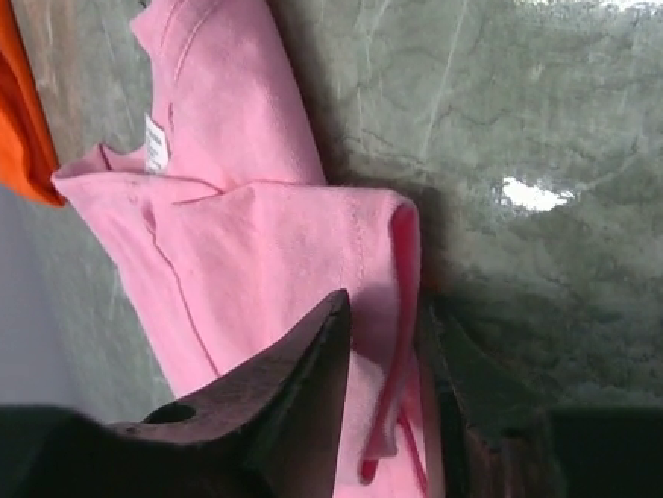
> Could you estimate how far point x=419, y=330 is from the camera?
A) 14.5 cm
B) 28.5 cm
A
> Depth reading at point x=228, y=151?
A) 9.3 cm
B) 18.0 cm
B
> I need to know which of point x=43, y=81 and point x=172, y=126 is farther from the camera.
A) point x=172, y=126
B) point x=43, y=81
B
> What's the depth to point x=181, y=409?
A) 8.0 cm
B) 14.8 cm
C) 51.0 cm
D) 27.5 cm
A
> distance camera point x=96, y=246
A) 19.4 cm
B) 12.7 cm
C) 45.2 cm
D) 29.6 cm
C
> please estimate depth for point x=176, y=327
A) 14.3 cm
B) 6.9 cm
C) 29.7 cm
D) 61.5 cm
C
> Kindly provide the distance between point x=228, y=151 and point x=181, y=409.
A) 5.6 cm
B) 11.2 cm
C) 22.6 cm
B
